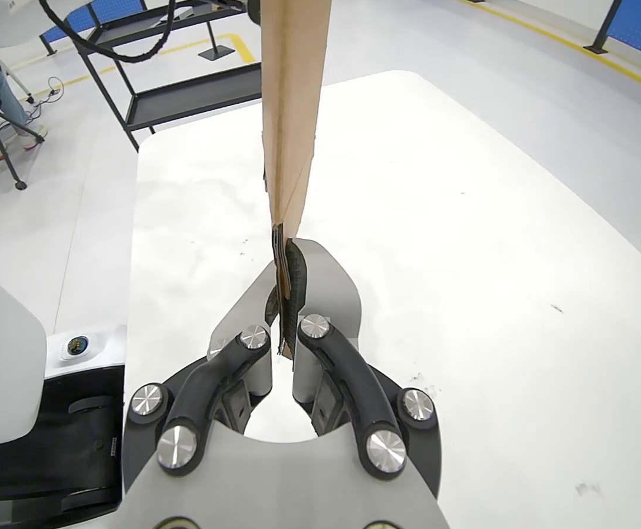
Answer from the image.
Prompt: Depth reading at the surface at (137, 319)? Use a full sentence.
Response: The photo places the surface at (137, 319) at a depth of 0.32 meters.

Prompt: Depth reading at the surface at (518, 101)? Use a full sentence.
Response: The photo places the surface at (518, 101) at a depth of 1.75 meters.

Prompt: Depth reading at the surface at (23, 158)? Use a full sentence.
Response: The photo places the surface at (23, 158) at a depth of 1.57 meters.

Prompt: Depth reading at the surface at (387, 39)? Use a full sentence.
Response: The photo places the surface at (387, 39) at a depth of 2.38 meters.

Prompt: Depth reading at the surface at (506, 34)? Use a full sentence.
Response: The photo places the surface at (506, 34) at a depth of 2.29 meters.

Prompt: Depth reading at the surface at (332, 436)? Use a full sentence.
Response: The photo places the surface at (332, 436) at a depth of 0.06 meters.

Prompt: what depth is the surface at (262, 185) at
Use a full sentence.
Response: Relative to the camera, the surface at (262, 185) sits at a depth of 0.43 meters.

